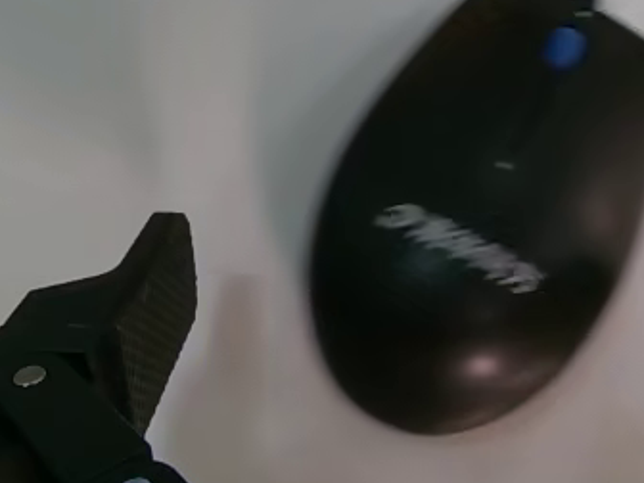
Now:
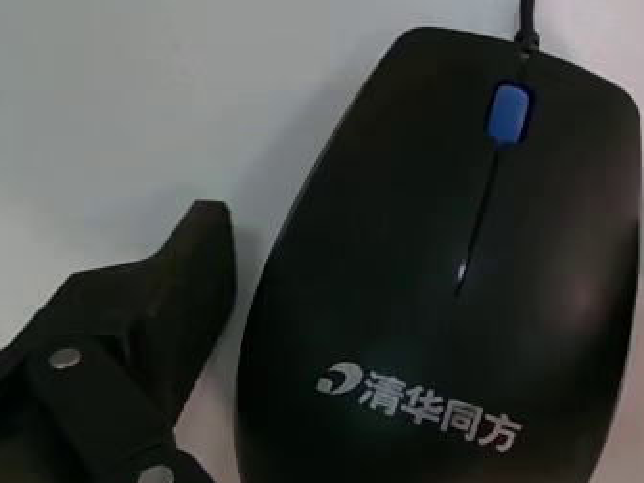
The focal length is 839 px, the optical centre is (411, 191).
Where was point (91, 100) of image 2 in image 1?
[216, 16]
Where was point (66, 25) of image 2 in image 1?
out of view
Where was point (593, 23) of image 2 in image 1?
out of view
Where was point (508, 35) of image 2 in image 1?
out of view
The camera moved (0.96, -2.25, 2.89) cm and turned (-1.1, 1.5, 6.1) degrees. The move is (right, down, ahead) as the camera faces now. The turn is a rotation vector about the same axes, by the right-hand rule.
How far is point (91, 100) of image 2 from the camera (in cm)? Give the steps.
Match in image 1: (216, 16)
Lens distortion: small
Without the rotation = (216, 16) rotated by (1.1, -1.5, -6.1) degrees = (173, 21)
Shift in x = 173 − 91 = 82 px
Pixels from centre = 173 − 411 = -238 px
Depth = (focal length × move right − pixels from centre × move ahead) / shift = (839 × 0.96 − (-238) × 2.89) / 82 = (805.44 − (-687.82)) / 82 = 1493.26 / 82 = 18.2 cm
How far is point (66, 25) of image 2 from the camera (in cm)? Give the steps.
Match in image 1: out of view, so can't triangulate
Estimated depth ≈ 18.6 cm
